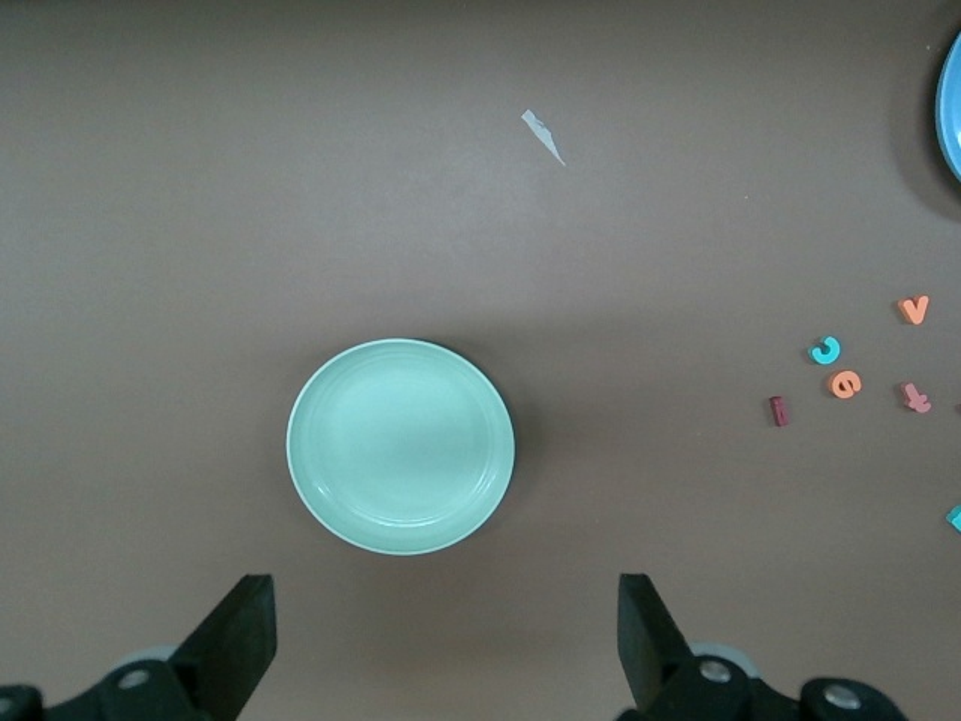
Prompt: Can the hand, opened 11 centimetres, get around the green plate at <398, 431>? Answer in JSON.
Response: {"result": false}

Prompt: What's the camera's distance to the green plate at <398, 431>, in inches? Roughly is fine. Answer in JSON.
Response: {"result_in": 21}

